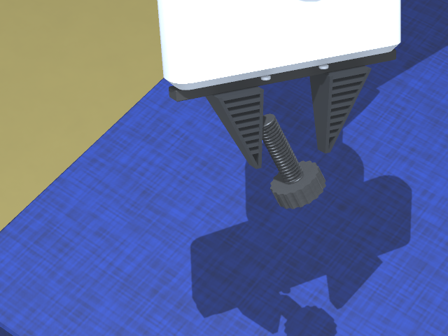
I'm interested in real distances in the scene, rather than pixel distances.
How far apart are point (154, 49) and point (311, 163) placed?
58.76 inches

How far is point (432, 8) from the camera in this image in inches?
37.34

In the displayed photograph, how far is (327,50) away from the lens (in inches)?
22.33

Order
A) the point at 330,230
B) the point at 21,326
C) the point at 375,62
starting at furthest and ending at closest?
the point at 330,230
the point at 21,326
the point at 375,62

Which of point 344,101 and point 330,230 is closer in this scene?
point 344,101

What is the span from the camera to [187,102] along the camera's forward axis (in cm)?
88.0

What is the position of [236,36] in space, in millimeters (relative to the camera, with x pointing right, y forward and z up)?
(6, 542, 65)

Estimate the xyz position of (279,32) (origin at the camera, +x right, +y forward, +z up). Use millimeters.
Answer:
(28, 552, 68)

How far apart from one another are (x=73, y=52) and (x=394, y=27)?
153.3 cm

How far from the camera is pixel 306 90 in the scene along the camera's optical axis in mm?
888

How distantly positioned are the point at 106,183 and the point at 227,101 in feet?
0.95

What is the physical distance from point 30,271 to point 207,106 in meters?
0.20

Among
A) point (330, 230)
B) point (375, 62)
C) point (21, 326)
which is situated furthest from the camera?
point (330, 230)

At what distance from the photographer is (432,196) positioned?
0.82 meters

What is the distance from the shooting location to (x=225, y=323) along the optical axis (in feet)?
2.47

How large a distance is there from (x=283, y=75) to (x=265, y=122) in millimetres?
26

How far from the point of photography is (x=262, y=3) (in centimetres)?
54.3

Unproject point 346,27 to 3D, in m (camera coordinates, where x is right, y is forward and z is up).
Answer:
(0.063, 0.568, 0.073)

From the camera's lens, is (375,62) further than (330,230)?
No

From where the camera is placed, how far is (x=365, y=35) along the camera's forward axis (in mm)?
575

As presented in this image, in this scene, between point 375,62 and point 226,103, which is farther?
point 375,62

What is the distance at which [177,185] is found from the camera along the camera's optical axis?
82.7cm

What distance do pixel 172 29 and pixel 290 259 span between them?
295mm
